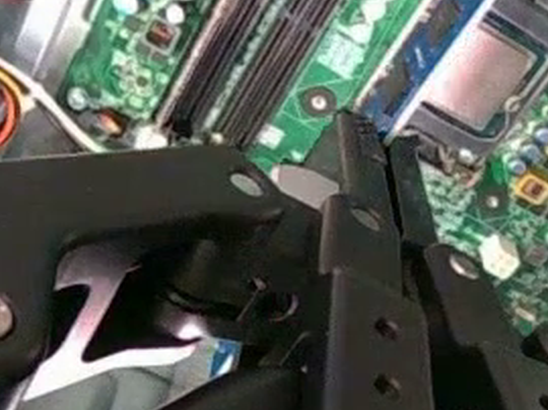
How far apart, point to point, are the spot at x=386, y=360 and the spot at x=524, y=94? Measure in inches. Around 7.9 in.
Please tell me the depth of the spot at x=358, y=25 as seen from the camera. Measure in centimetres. Around 26.1 cm.
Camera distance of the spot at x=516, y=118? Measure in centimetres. Around 27.2 cm.
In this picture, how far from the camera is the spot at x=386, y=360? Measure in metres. Around 0.089 m.
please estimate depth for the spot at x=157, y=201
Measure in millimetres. Around 104 mm.
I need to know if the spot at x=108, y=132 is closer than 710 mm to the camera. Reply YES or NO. YES.
